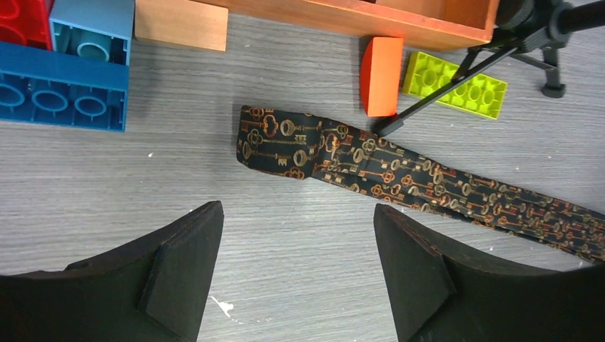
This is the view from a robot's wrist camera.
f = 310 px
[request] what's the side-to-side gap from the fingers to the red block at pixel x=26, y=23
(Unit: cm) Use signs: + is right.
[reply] -11.7
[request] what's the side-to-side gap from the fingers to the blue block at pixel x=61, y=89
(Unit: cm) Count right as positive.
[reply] -11.0
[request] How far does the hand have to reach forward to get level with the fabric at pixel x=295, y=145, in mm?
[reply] 44
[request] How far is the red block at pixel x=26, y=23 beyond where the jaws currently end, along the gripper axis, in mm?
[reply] 54
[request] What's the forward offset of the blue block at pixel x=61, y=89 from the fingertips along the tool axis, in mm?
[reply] 41
